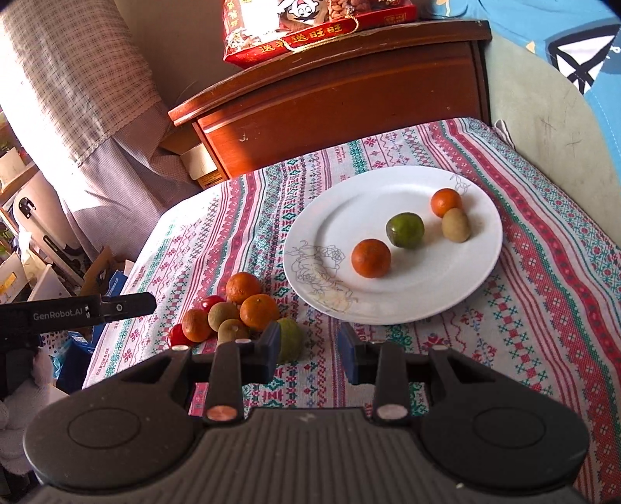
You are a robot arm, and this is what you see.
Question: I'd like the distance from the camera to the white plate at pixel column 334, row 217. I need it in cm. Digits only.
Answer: 29.6

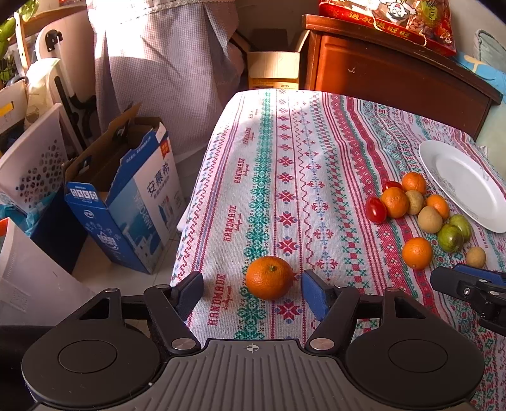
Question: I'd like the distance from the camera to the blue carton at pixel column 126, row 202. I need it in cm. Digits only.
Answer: 38.2

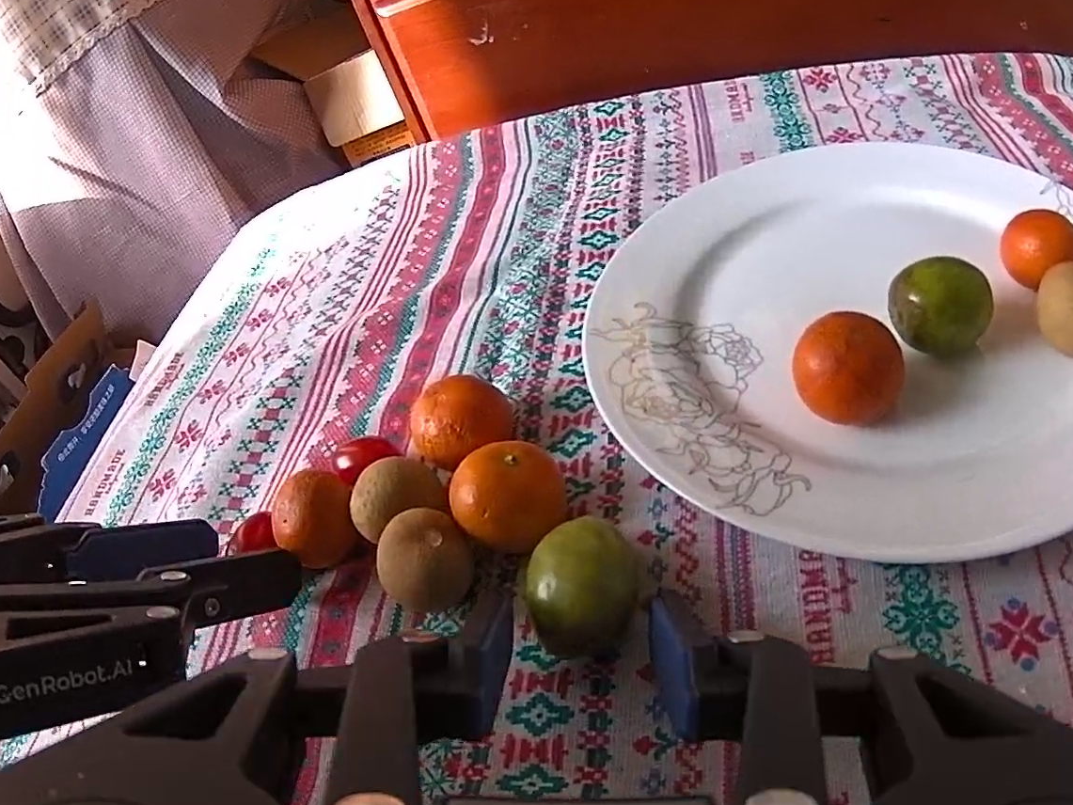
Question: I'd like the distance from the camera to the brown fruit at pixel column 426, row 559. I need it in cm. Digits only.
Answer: 17.5

